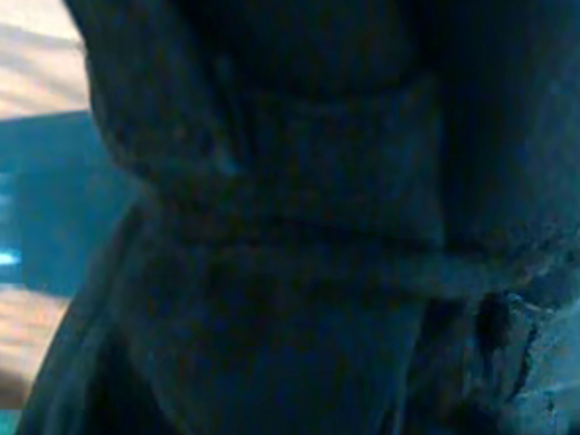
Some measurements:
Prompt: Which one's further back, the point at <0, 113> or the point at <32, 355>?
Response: point at <0, 113>

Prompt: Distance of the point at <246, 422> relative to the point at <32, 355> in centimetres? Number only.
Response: 37.4

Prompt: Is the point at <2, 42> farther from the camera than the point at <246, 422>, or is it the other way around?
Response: point at <2, 42>

